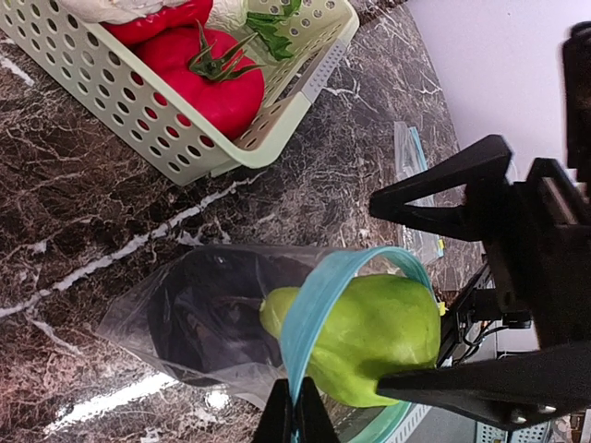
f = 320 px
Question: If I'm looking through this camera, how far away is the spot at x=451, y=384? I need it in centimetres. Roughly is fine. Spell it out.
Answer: eight centimetres

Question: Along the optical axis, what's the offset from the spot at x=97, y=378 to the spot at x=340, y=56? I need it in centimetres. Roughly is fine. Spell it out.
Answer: five centimetres

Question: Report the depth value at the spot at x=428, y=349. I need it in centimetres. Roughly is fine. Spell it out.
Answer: twelve centimetres

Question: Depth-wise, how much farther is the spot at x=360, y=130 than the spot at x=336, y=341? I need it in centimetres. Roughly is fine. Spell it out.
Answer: twenty-four centimetres

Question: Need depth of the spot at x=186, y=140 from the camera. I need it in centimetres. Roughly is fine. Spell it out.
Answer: fourteen centimetres

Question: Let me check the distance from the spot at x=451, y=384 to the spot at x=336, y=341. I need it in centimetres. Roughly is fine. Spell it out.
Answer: five centimetres

